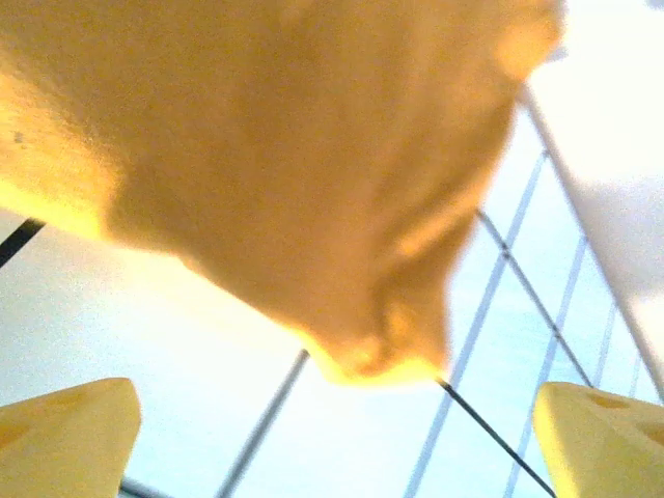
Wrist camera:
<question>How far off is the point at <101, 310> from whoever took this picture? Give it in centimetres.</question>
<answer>I'd say 11.8 cm.</answer>
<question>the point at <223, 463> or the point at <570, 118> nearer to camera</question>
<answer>I'd say the point at <223, 463>.</answer>
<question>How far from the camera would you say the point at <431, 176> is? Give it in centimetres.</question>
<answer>Approximately 15.0 cm.</answer>
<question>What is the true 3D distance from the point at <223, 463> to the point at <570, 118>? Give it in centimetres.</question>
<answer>Estimated: 31.5 cm.</answer>
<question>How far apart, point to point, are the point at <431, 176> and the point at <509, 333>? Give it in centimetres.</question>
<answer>I'd say 16.4 cm.</answer>
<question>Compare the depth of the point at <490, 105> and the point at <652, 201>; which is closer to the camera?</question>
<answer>The point at <490, 105> is in front.</answer>
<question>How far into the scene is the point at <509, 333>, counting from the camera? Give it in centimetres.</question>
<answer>Roughly 26.8 cm from the viewpoint.</answer>
